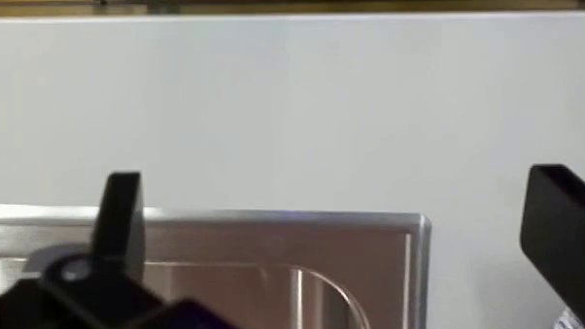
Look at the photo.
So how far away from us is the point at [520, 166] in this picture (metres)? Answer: ~0.407 m
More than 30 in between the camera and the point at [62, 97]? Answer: No
